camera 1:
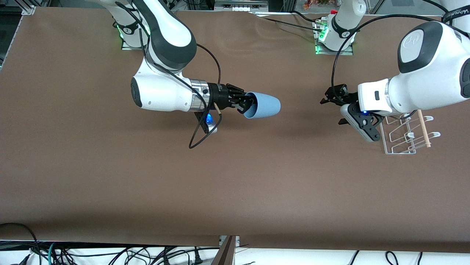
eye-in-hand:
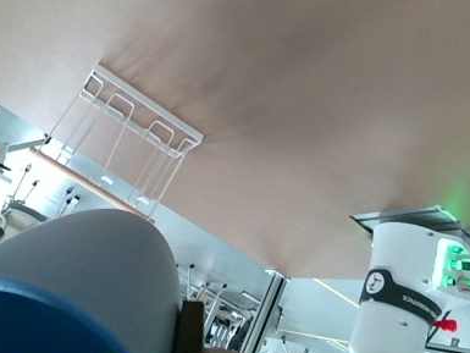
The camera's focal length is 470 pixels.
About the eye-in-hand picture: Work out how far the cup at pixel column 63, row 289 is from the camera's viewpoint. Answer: About 106 mm.
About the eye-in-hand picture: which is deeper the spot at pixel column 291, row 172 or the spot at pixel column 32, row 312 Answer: The spot at pixel column 291, row 172 is further away.
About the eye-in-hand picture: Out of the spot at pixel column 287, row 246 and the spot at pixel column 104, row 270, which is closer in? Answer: I'd say the spot at pixel column 104, row 270.
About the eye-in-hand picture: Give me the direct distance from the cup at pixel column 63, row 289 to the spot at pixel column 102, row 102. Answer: It's about 790 mm.
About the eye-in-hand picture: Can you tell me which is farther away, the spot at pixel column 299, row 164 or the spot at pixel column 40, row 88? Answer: The farther one is the spot at pixel column 40, row 88.
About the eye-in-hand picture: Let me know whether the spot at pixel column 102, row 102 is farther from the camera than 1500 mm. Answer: No.
